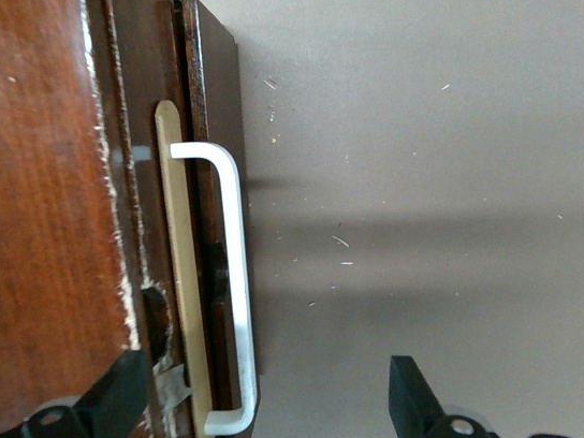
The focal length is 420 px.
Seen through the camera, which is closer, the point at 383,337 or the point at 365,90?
the point at 365,90

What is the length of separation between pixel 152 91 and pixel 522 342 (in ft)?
1.216

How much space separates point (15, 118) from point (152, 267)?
80 mm

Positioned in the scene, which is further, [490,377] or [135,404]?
[490,377]

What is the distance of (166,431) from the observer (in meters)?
0.187

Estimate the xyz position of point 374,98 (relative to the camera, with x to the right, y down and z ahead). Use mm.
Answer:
(66, -98, 343)

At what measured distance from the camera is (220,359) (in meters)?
0.236

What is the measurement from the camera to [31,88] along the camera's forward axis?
15.0 centimetres

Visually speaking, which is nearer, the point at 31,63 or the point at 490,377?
the point at 31,63

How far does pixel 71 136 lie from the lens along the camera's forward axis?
153 mm

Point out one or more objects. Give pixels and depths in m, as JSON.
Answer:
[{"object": "white handle", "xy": [233, 290], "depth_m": 0.216}]

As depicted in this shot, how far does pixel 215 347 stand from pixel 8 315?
106mm

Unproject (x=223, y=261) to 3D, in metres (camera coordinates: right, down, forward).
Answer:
(-0.039, 0.024, 0.234)

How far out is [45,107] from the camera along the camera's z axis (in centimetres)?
15.1

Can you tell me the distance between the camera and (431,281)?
14.64 inches

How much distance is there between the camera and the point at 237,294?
21.6 centimetres

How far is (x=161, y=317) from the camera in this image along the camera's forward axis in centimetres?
18.7

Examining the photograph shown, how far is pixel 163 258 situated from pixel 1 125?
0.275 ft
